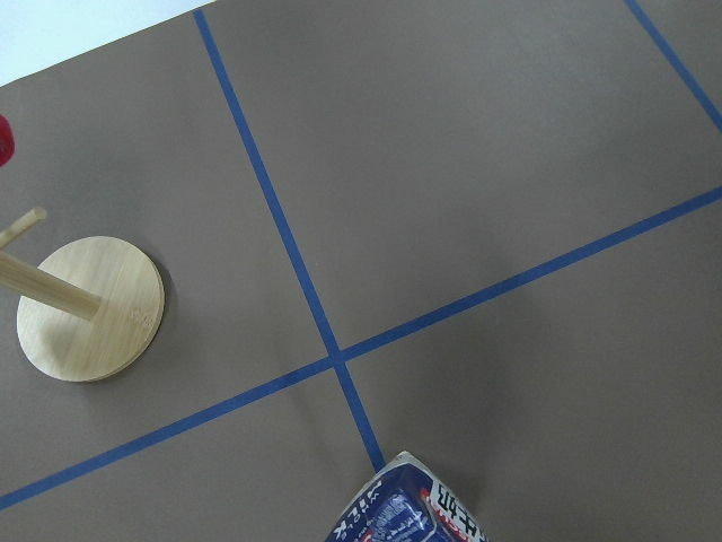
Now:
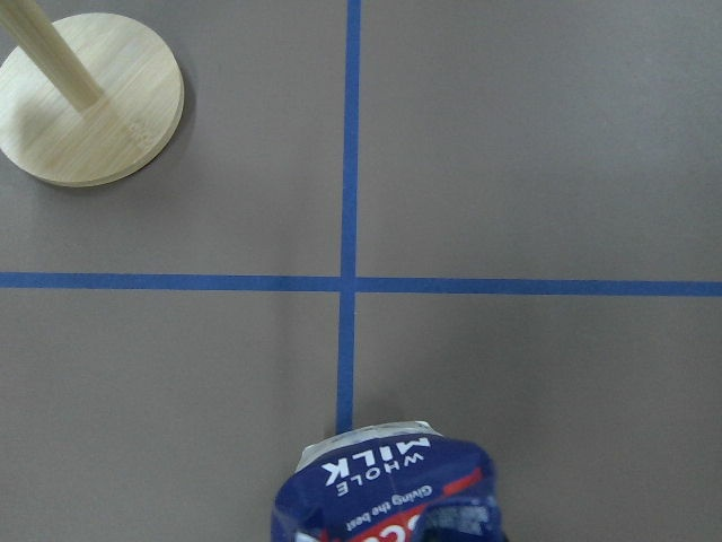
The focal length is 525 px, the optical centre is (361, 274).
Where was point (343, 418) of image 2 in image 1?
[375, 457]
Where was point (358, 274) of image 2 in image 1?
[341, 348]
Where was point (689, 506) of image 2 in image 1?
[647, 409]
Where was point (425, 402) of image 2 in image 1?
[428, 419]
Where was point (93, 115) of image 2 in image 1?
[100, 319]
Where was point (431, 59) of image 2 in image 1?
[326, 168]
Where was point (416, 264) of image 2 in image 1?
[379, 322]
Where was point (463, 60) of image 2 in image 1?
[349, 159]
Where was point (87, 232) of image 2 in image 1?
[132, 405]
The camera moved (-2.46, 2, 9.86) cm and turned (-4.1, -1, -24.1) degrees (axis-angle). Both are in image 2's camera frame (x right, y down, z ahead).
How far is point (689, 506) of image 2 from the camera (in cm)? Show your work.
In image 1: (647, 409)
Lens distortion: small
Corrected for the turn = (647, 409) rotated by (4.1, 1, 24.1) degrees = (580, 476)
Parallax in x = 580 − 689 = -109 px
Pixels from centre = 580 − 361 = 219 px
Depth = (focal length × move right − pixels from centre × move ahead) ÷ parallax = (525 × (-2.46) − 219 × 9.86) ÷ (-109) = (-1291.5 − 2159.34) ÷ (-109) = -3450.84 ÷ (-109) = 31.7 cm
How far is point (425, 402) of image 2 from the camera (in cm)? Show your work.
In image 1: (428, 419)
Lens distortion: small
Corrected for the turn = (428, 419) rotated by (4.1, 1, 24.1) degrees = (379, 397)
Parallax in x = 379 − 425 = -46 px
Pixels from centre = 379 − 361 = 18 px
Depth = (focal length × move right − pixels from centre × move ahead) ÷ parallax = (525 × (-2.46) − 18 × 9.86) ÷ (-46) = (-1291.5 − 177.48) ÷ (-46) = -1468.98 ÷ (-46) = 31.9 cm
